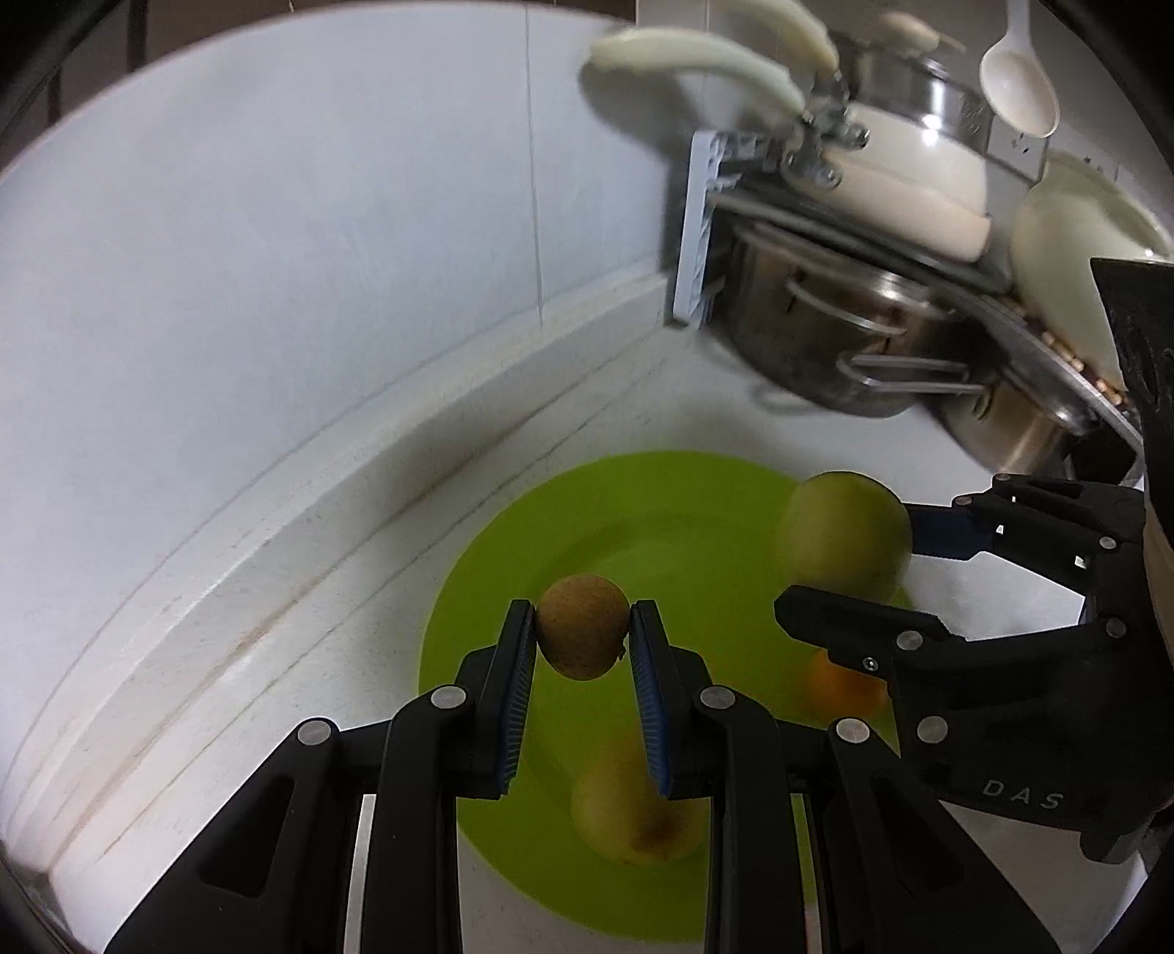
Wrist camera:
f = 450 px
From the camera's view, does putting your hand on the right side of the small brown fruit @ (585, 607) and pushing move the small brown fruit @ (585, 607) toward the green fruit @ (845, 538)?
no

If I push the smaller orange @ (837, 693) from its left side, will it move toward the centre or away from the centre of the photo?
away from the centre

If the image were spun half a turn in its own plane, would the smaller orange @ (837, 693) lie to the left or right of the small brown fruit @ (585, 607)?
left

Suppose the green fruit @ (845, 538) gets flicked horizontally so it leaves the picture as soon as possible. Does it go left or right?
right

